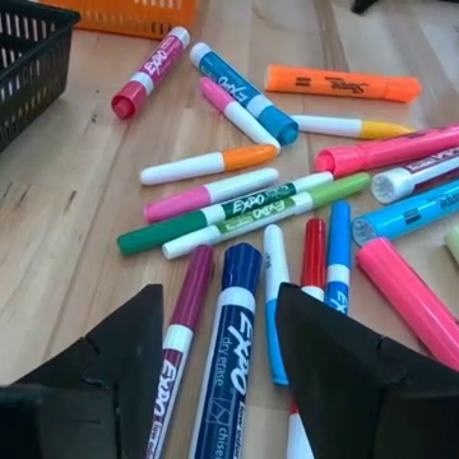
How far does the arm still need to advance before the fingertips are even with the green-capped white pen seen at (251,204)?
119mm
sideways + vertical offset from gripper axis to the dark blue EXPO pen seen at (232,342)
9mm right and 42mm down
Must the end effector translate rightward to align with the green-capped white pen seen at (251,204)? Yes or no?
yes
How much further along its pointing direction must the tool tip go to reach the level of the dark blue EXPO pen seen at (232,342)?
44mm
